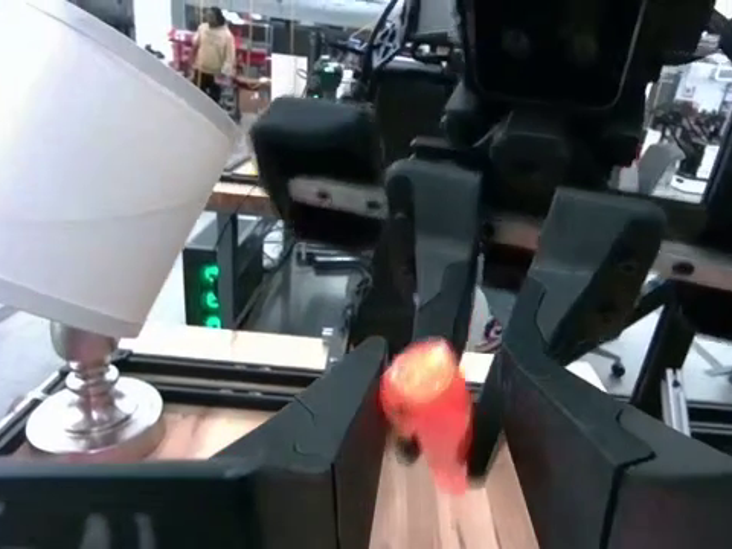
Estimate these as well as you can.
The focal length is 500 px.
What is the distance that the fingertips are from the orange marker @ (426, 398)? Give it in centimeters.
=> Approximately 3 centimeters.
